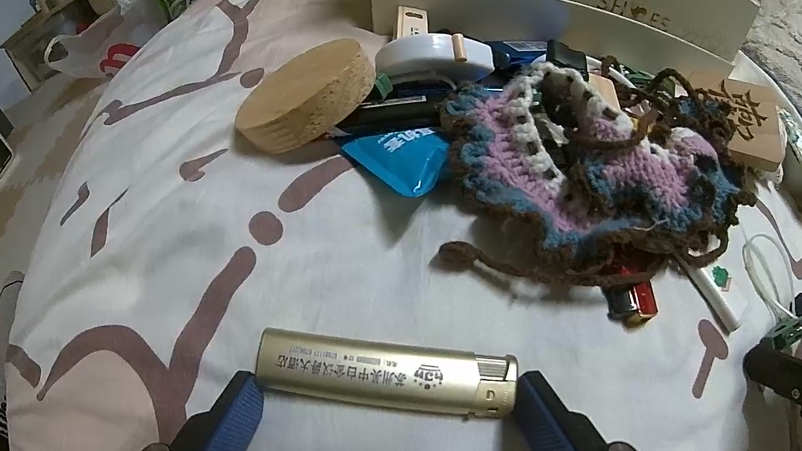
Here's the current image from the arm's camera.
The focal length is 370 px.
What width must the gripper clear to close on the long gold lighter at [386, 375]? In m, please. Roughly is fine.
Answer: About 0.02 meters
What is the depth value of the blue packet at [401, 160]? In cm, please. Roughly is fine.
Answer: About 14 centimeters
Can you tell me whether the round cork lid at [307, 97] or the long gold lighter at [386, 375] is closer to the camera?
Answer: The long gold lighter
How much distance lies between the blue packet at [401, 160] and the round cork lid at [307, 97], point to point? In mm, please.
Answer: About 44 millimeters
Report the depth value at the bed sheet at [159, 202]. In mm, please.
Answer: About 140 millimeters
